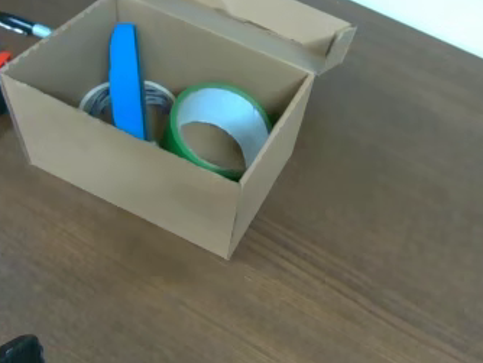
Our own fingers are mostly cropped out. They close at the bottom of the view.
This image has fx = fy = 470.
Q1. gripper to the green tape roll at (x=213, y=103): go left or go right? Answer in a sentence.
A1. Horizontally, the green tape roll at (x=213, y=103) is offset from the gripper to the left.

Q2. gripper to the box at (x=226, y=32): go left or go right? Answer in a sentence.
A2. Horizontally, the box at (x=226, y=32) is offset from the gripper to the left.

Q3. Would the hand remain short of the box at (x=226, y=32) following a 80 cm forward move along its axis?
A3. Nope

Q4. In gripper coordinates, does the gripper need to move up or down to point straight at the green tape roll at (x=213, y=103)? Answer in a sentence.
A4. In the tool frame, pointing straight at the green tape roll at (x=213, y=103) requires the gripper to move down.

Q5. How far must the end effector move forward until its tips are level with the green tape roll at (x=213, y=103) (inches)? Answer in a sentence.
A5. The gripper's remaining advance to be level with the green tape roll at (x=213, y=103) is 13.1 in.

